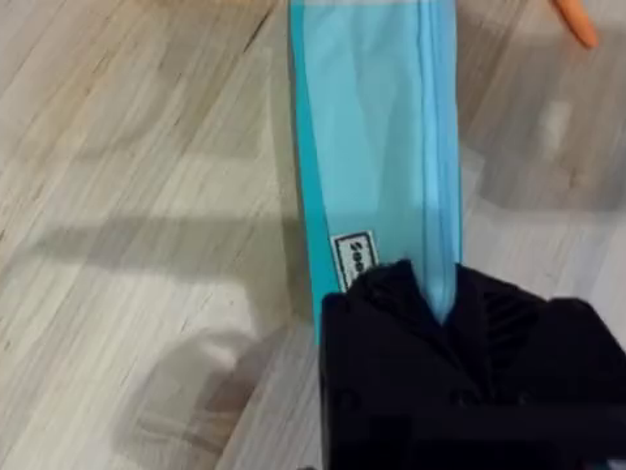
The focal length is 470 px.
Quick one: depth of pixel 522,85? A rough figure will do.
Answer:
Around 30 centimeters
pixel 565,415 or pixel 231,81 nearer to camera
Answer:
Pixel 565,415
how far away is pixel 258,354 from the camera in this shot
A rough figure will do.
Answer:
Around 25 centimeters
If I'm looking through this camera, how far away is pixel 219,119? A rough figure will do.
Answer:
Around 26 centimeters
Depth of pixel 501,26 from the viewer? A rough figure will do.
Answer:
Around 30 centimeters
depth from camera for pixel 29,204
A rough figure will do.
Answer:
Around 24 centimeters
